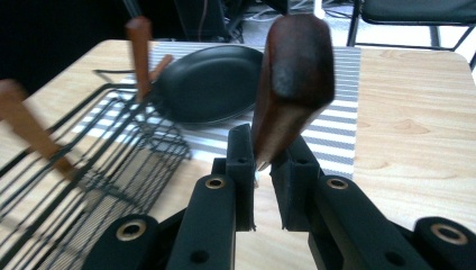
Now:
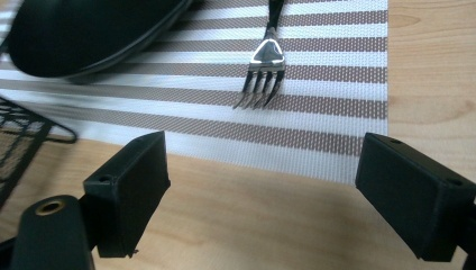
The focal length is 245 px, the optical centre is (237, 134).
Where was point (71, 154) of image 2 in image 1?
[187, 166]
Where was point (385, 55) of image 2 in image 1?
[354, 138]
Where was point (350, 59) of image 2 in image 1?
[338, 138]
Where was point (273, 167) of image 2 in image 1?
hidden
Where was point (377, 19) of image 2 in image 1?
[352, 122]
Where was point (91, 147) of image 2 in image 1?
[200, 163]
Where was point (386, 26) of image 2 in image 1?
[356, 126]
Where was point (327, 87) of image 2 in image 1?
[327, 149]
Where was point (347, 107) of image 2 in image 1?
[336, 158]
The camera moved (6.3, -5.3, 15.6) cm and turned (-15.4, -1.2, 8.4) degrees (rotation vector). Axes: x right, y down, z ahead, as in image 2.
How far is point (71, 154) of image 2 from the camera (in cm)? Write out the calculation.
Same point in image 1: (187, 166)
Lens distortion: small
With the camera's turn undone = (187, 166) rotated by (15.4, 1.2, -8.4) degrees = (193, 107)
Disparity in x = 193 - 71 = 122 px
Pixels from centre = 193 - 237 = -44 px
Depth = (focal length * move right - pixels from centre * move ahead) / disparity = (245 * 6.3 - (-44) * 15.6) / 122 = (1543.5 - (-686.4)) / 122 = 2229.9 / 122 = 18.3 cm
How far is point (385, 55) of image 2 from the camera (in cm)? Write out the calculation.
Same point in image 1: (354, 138)
Lens distortion: small
With the camera's turn undone = (354, 138) rotated by (15.4, 1.2, -8.4) degrees = (360, 52)
Disparity in x = 360 - 385 = -25 px
Pixels from centre = 360 - 237 = 123 px
Depth = (focal length * move right - pixels from centre * move ahead) / disparity = (245 * 6.3 - 123 * 15.6) / (-25) = (1543.5 - 1918.8) / (-25) = -375.3 / (-25) = 15.0 cm
